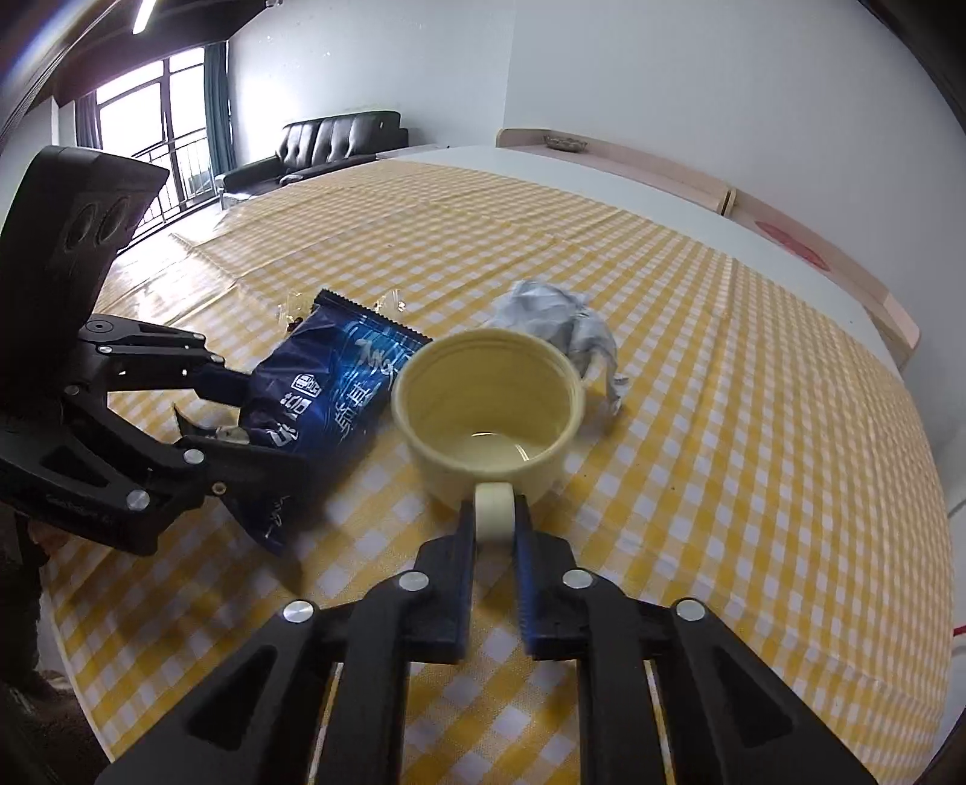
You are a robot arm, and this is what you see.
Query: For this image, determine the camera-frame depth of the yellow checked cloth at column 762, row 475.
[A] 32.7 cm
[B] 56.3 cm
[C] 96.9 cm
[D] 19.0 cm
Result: D
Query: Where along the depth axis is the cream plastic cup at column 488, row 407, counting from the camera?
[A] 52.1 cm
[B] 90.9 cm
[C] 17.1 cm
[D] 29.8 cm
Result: C
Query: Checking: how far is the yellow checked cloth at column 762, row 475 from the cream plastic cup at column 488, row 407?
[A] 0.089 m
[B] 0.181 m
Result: B
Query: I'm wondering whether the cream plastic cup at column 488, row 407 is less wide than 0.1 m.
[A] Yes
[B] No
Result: A
